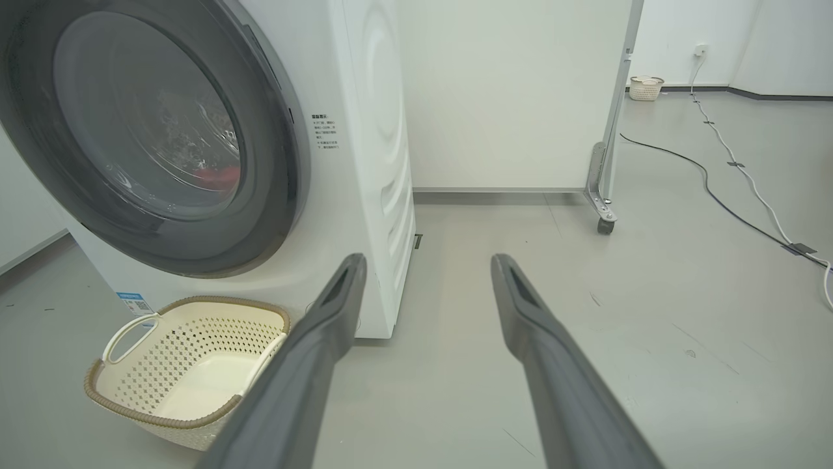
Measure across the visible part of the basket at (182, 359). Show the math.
Real size ~ 24.4 cm
Opposite edges: (138, 423), (227, 297)
Apparent size = sqrt((227 - 138)**2 + (423 - 297)**2) = 154 px
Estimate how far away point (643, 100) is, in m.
2.285
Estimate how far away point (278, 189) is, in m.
0.419
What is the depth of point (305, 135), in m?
0.416
